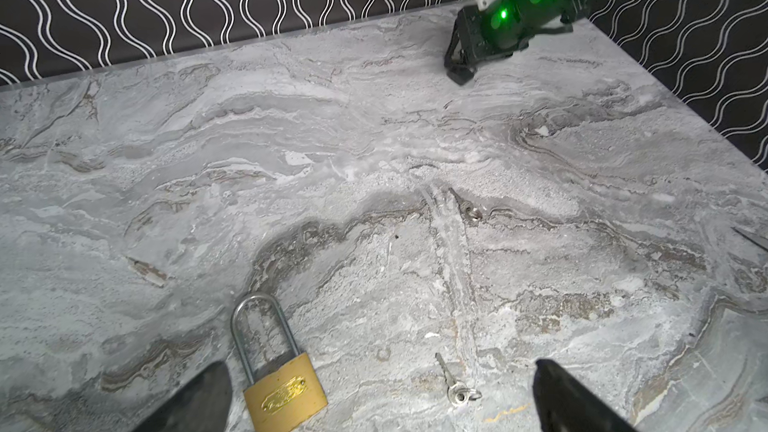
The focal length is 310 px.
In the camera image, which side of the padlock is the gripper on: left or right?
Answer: right
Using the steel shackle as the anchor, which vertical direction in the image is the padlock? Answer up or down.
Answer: down
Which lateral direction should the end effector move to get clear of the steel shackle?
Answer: right
